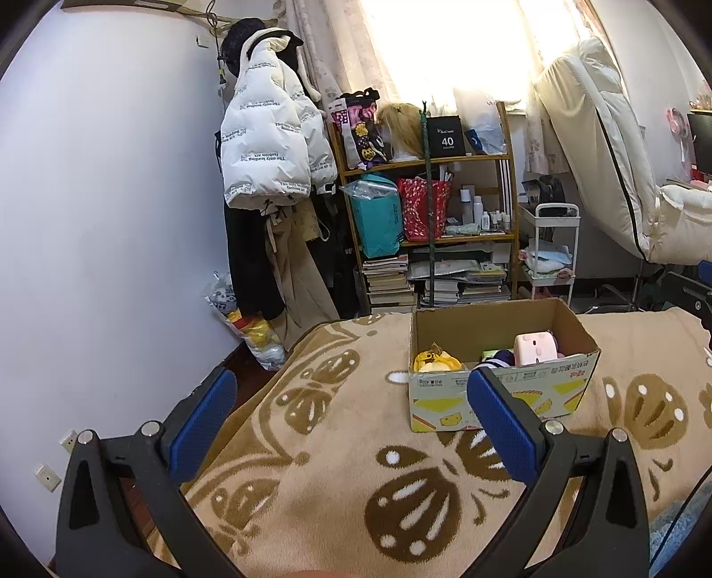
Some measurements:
Q1. Depth check: which is nearer the camera, the pink roll-shaped plush at (534, 348) or the spot at pixel (361, 229)?
A1. pink roll-shaped plush at (534, 348)

Q2. Who's farther from the camera here, the open cardboard box at (530, 385) or the yellow plush at (435, 360)?
A2. yellow plush

Q3. What's the distance between the white puffer jacket at (266, 151) and the wooden shelf at (471, 239)? I need it in centimeters. No need to be exact. Number only.
A3. 81

Q4. which of the wooden shelf at (471, 239) and the white puffer jacket at (266, 151) does the camera see from farther away
A4. wooden shelf

Q5. which of the spot at pixel (398, 221) and the spot at pixel (221, 410) does the camera see from farther away
A5. spot at pixel (398, 221)

